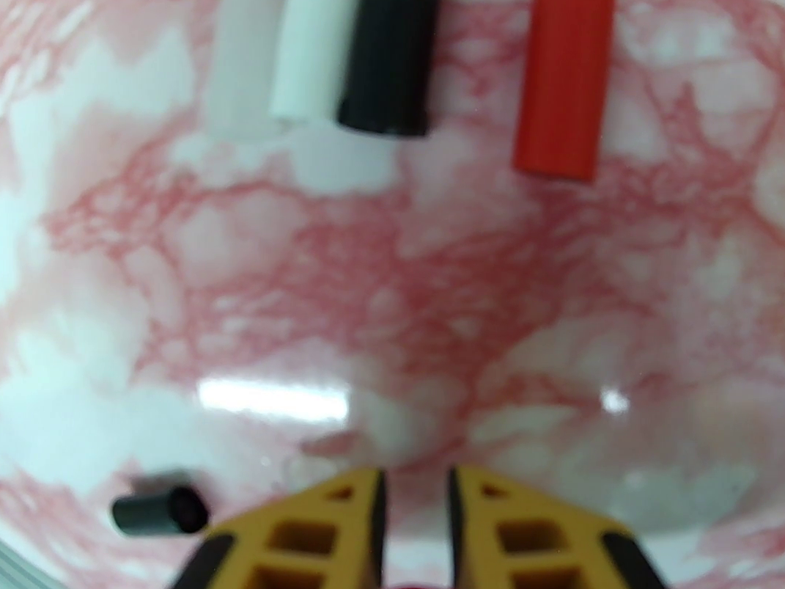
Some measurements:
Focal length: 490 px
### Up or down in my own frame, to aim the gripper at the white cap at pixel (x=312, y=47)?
up

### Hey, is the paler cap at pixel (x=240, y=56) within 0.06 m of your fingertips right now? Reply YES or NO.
NO

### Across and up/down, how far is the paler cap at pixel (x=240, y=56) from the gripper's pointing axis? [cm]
left by 4.2 cm / up by 7.8 cm

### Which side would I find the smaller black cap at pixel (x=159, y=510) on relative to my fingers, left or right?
left

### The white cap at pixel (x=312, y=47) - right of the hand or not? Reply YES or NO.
NO

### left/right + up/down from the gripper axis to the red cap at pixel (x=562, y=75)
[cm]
right by 2.2 cm / up by 7.5 cm

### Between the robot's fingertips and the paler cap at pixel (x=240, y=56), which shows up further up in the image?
the paler cap at pixel (x=240, y=56)

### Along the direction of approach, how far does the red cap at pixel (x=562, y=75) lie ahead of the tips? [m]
0.025 m

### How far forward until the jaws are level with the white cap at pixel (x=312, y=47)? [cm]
3.5 cm

